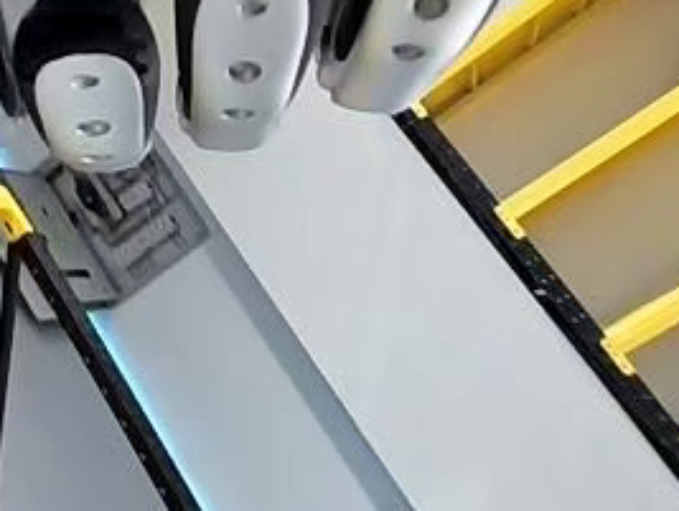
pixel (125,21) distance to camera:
9.1 centimeters
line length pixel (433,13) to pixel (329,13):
1.3 centimeters
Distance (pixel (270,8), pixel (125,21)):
1.8 centimeters
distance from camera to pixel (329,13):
9.6 centimeters
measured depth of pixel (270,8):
9.1 centimeters
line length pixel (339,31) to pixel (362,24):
0.5 centimeters
